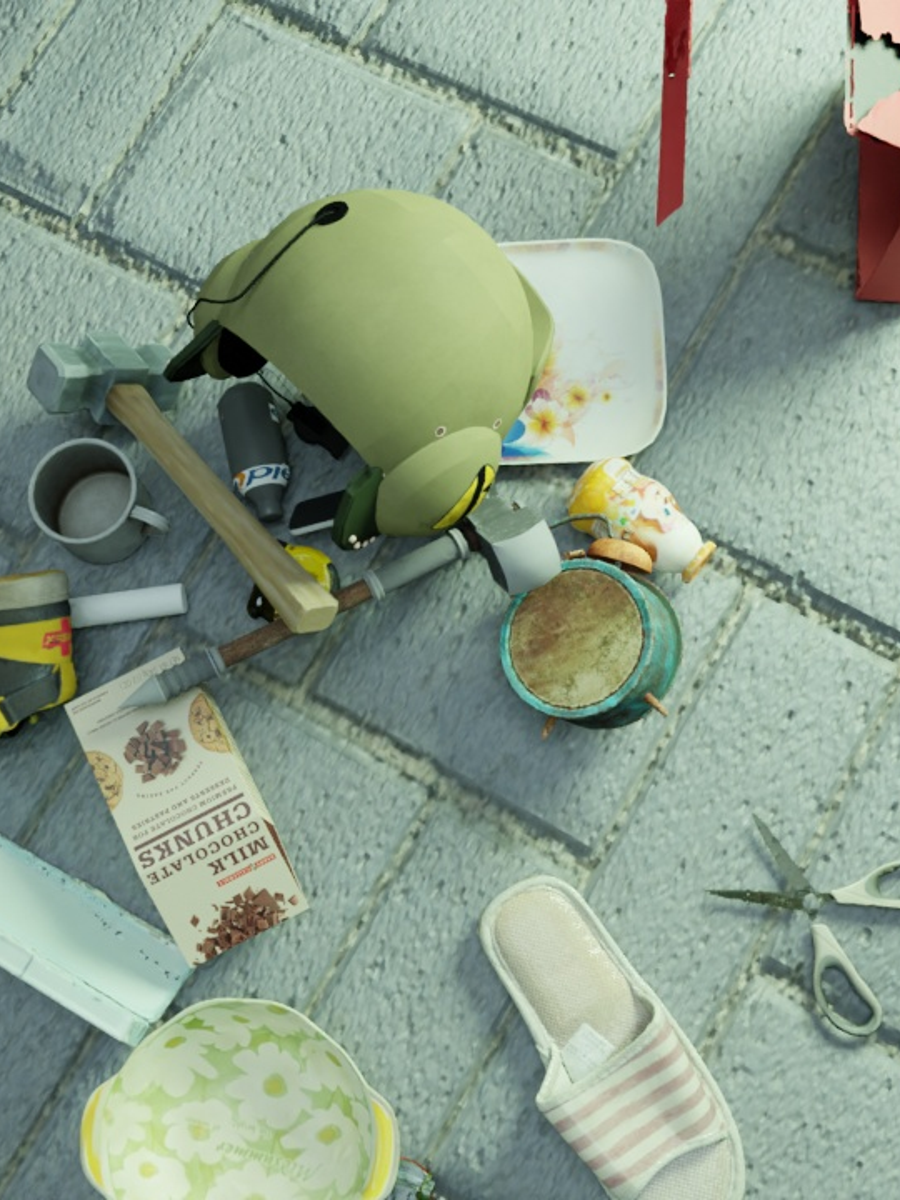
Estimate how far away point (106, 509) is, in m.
1.146
